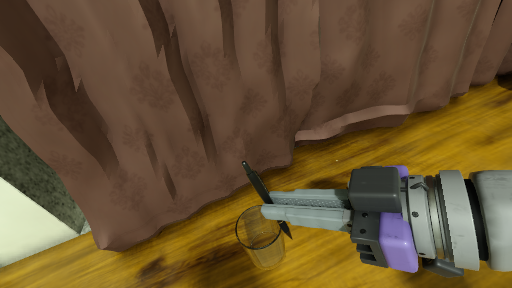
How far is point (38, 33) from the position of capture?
28.8cm

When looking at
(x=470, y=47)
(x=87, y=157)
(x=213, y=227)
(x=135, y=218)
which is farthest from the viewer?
(x=470, y=47)

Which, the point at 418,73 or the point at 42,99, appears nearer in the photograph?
the point at 42,99

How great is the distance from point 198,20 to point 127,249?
50.0 centimetres

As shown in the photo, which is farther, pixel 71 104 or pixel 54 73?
pixel 71 104

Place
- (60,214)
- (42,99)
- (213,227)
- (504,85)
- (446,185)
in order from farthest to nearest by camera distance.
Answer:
(504,85), (60,214), (213,227), (42,99), (446,185)

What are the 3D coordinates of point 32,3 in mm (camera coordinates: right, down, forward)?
(-290, -182, 278)

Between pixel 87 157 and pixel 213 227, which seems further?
pixel 213 227

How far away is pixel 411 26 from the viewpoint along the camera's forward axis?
0.447m

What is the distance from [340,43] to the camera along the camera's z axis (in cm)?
43.4

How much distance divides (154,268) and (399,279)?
44.7cm

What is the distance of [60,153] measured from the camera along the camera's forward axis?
34.9 centimetres

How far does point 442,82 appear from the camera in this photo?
56.0 cm

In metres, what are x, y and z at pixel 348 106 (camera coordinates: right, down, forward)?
(0.239, -0.097, 0.554)

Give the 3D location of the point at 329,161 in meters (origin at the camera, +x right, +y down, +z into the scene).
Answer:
(0.193, 0.046, 0.563)

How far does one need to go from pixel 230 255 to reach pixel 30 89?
408 millimetres

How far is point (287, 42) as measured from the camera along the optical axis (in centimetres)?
39.3

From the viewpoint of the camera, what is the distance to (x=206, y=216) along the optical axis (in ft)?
1.678

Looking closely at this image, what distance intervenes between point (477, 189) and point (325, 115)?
0.423m

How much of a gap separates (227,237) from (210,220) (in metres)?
0.066

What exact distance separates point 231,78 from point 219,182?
9.18 inches

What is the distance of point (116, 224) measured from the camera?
0.434 metres

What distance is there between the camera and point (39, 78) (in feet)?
0.946
